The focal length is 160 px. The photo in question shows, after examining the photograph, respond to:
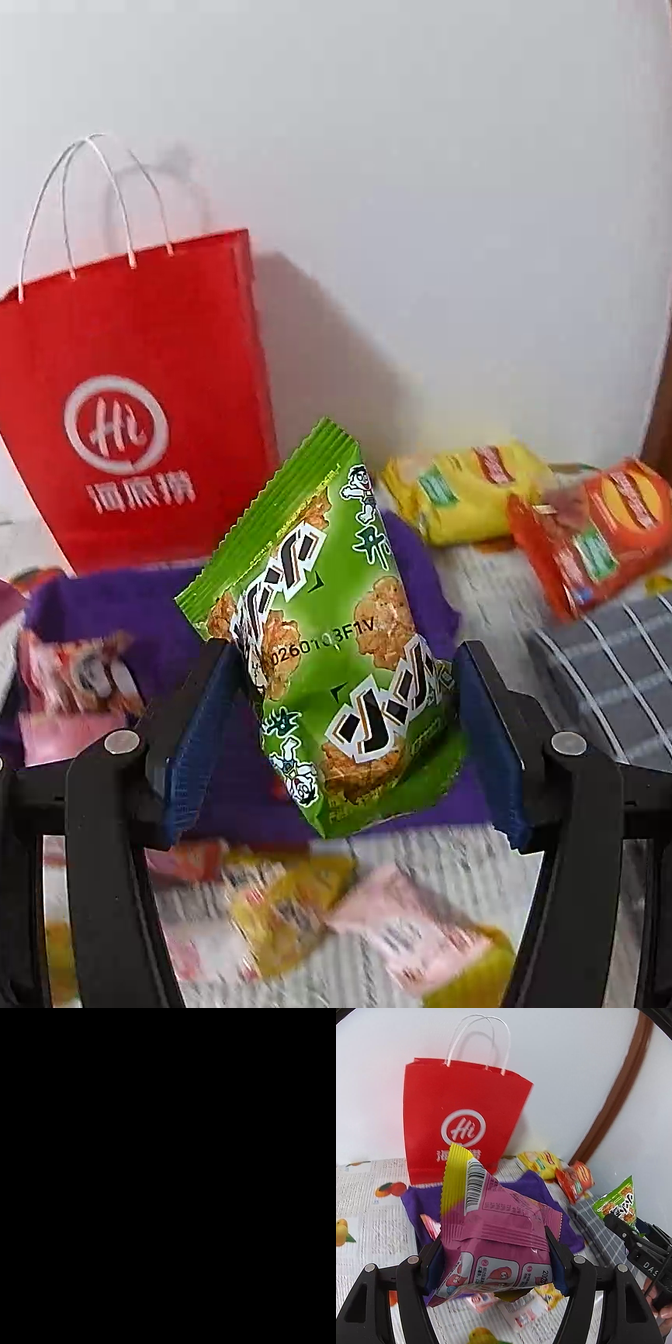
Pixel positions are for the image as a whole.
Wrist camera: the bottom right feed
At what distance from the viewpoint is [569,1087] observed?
16.97 inches

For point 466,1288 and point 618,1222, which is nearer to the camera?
point 466,1288

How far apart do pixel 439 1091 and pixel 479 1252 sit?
0.235m

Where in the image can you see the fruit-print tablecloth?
(357, 1220)

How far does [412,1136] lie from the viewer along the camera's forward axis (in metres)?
0.247

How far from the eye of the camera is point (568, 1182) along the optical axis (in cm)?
46.8

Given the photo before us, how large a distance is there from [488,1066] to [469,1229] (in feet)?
1.158

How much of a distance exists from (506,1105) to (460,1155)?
0.710ft

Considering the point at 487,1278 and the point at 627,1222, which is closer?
the point at 487,1278

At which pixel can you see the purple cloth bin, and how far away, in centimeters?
[421,1204], 28.1 centimeters

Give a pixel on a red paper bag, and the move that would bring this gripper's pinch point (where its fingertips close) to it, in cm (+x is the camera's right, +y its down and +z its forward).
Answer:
[462, 1119], offset (-6.6, -14.6, 13.6)

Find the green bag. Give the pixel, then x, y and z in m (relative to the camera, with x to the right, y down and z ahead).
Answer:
(620,1204), at (0.146, 0.033, 0.158)

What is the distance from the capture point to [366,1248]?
0.185m

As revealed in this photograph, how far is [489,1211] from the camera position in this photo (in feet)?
0.289

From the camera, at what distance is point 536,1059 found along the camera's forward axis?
329mm

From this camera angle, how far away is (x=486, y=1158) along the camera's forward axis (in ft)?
1.203

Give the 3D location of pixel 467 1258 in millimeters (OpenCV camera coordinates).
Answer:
(-18, 41, 71)

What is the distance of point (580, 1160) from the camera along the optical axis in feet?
2.329

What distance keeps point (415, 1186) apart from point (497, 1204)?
12.45 inches

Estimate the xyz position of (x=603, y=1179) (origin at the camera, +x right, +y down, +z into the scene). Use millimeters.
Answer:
(458, 8, 629)
